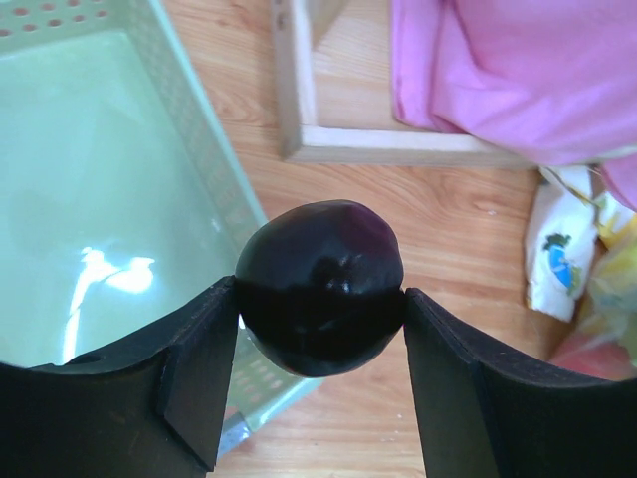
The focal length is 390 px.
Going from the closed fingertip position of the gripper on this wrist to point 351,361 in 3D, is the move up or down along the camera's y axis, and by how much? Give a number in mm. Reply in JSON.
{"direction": "down", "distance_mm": 21}

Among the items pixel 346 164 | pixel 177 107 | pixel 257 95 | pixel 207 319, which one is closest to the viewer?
pixel 207 319

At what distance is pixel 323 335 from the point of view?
11.9 cm

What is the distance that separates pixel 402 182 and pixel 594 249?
26.7 cm

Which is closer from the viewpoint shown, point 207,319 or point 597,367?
point 207,319

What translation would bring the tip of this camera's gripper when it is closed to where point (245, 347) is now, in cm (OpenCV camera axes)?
(-6.2, 6.4, 15.8)

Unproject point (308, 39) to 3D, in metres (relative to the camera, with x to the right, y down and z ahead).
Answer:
(-0.012, -0.153, 0.290)

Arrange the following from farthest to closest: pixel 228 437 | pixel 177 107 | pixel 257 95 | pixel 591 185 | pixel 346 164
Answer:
pixel 591 185 → pixel 346 164 → pixel 257 95 → pixel 177 107 → pixel 228 437

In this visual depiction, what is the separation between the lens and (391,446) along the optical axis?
0.353 meters

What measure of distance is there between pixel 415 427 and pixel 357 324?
29.4 cm

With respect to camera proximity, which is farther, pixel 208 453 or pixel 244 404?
pixel 244 404

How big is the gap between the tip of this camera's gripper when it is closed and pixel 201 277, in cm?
17.5

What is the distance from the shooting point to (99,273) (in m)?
0.271

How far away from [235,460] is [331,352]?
9.25 inches

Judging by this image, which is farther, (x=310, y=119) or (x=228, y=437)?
(x=310, y=119)

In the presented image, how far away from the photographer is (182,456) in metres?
0.088

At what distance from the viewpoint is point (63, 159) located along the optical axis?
0.268m

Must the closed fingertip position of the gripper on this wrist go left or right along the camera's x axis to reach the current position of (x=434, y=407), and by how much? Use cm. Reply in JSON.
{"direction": "right", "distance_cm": 3.0}

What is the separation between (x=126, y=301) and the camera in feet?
0.908

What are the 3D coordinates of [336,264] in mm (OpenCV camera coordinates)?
(4, 7, 118)

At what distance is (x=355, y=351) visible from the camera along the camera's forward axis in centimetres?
12.5

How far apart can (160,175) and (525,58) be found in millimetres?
325

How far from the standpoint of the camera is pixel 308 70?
28.9 centimetres

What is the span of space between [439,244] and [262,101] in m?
0.216

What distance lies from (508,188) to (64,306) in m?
0.431

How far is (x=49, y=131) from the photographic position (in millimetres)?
265

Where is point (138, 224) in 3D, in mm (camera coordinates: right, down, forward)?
(-136, -13, 283)
